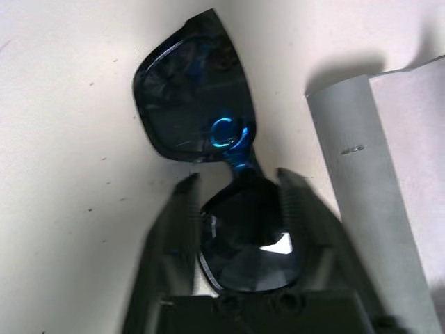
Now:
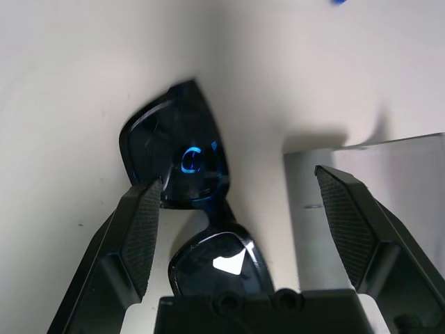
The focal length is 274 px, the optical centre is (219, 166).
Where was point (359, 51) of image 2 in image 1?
out of view
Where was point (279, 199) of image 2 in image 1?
[311, 148]
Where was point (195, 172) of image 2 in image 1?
moved
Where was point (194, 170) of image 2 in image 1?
moved
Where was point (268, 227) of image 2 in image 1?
hidden
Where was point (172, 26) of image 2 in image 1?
out of view
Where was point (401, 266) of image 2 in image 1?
on the gripper
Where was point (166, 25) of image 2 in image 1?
out of view
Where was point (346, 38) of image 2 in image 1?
out of view
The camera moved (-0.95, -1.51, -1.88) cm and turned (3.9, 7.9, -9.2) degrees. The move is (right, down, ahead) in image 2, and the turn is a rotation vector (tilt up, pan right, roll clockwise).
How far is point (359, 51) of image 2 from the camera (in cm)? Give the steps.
Match in image 1: out of view, so can't triangulate
Depth ≈ 22.1 cm
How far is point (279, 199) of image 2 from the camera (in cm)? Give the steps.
Match in image 1: (311, 148)
Lens distortion: small
Without the rotation = (311, 148) rotated by (-3.9, -7.9, 9.2) degrees = (271, 178)
Disparity in y = 178 − 199 = -21 px
Pixels from centre = 178 − 166 = 12 px
Depth = (focal length × move down − pixels from centre × move ahead) ÷ disparity = (274 × (-1.51) − 12 × (-1.88)) ÷ (-21) = (-413.74 − (-22.56)) ÷ (-21) = -391.18 ÷ (-21) = 18.6 cm
